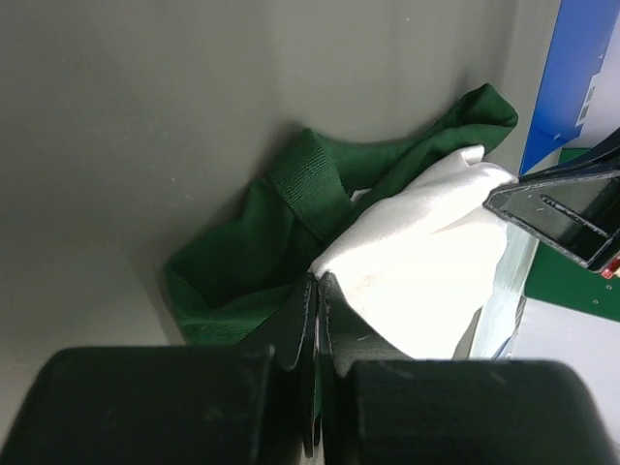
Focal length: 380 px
Compare the depth of the spot at <501, 386> and the spot at <271, 283>; which is closer to the camera?

The spot at <501, 386>

So how far away from us is the spot at <222, 271> in this picture, in m?

About 0.149m

Tell me the distance from the camera to the spot at <200, 313>. Measure in m.

About 0.141m

The spot at <428, 53> is how far from the camera, in m?

About 0.215m

Kindly provide the distance between the spot at <4, 302> and the spot at <200, 313>. Measure in m.

About 0.058m

